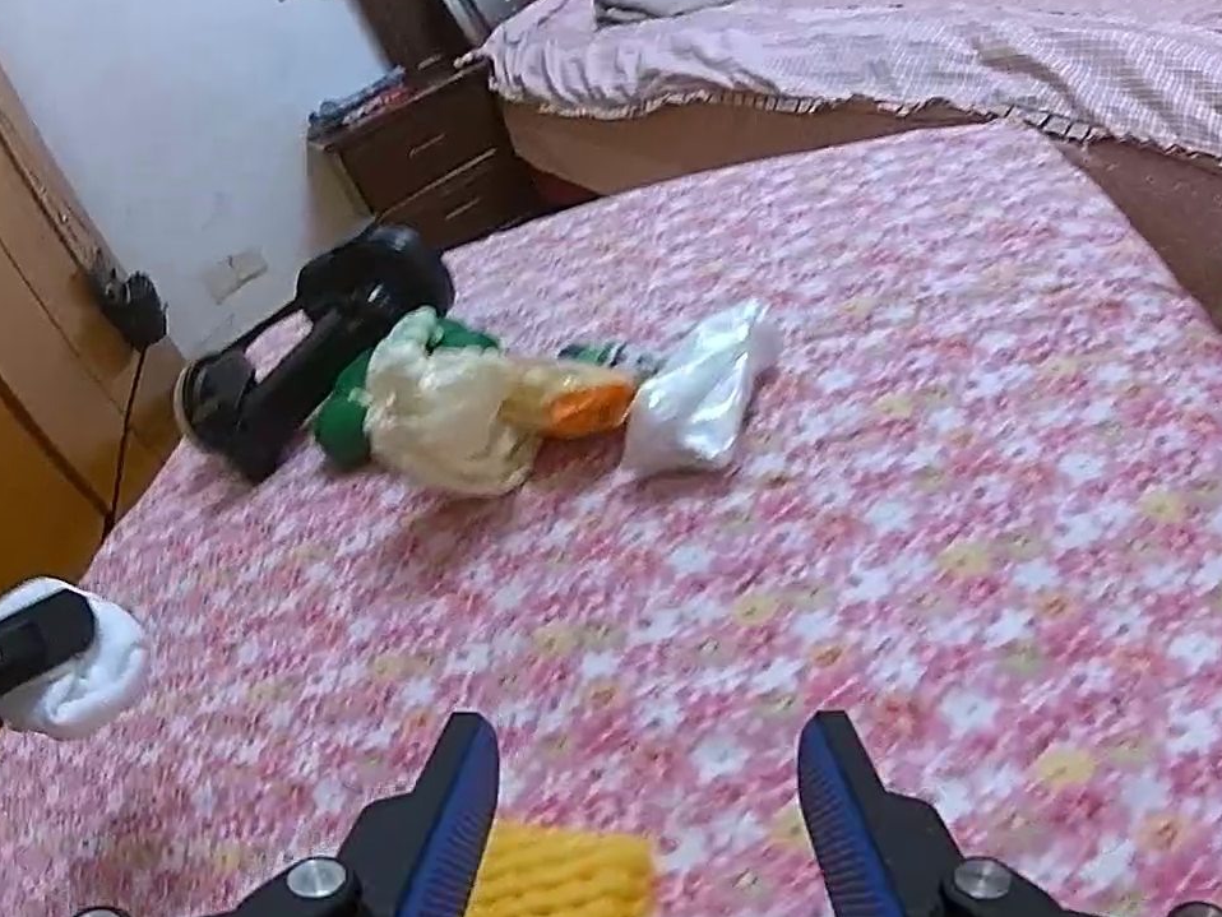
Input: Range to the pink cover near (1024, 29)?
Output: About 66.2 cm
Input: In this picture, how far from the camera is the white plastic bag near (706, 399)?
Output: About 25.2 cm
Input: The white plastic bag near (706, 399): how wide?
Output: About 3.3 cm
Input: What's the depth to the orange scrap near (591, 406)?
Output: About 26.5 cm
